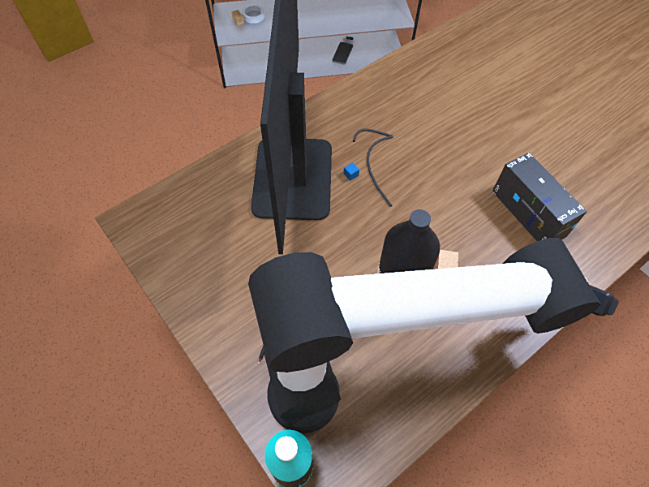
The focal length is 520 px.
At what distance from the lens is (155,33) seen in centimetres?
265.1

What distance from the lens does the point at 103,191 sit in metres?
2.17

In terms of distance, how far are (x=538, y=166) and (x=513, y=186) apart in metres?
0.06

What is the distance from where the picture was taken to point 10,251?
2.02 meters

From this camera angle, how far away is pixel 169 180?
1169 millimetres

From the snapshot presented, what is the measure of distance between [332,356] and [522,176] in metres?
0.66

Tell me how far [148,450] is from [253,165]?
1.04m

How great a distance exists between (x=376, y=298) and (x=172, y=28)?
99.20 inches

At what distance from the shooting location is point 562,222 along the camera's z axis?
100.6 centimetres

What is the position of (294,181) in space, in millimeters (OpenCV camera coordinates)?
(-67, -137, 1158)

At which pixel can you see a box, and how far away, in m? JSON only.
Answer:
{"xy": [537, 199], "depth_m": 1.037}

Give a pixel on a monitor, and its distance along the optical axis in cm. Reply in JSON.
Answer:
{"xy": [285, 131], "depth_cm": 91.2}

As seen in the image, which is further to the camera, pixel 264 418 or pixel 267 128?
pixel 264 418

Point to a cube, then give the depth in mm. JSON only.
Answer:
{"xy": [351, 171], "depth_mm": 1155}

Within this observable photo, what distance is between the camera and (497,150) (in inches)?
48.03

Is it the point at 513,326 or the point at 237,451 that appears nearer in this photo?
the point at 513,326

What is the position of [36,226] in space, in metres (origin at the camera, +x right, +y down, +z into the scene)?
(-1.144, -0.069, 2.079)

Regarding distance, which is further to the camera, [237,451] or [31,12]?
[31,12]

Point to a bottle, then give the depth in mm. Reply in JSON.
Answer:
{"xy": [290, 458], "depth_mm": 704}

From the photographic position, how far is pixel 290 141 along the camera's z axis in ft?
3.37

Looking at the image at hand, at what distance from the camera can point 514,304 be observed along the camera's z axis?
685 millimetres
